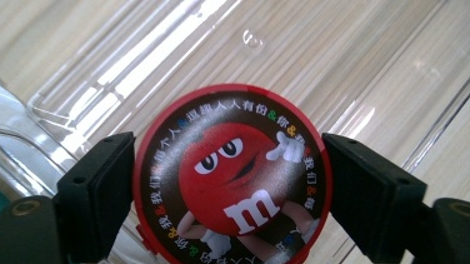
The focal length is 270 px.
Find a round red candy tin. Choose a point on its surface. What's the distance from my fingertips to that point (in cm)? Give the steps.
Where the fingertips would meet: at (231, 155), depth ~ 11.2 cm
Round red candy tin: at (231, 169), depth ~ 7.3 cm
Forward = object depth - fingertip depth = 7.3 - 11.2 = -3.9 cm
Right of the fingertips ~ -0.3 cm
Down from the fingertips ~ 0.3 cm
Straight-line distance = sqrt(forward**2 + right**2 + down**2) = sqrt((-3.9)**2 + (-0.3)**2 + 0.3**2) = 3.9 cm
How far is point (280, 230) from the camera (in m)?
0.073
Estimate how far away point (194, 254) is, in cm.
7.2
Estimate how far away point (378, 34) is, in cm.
18.0
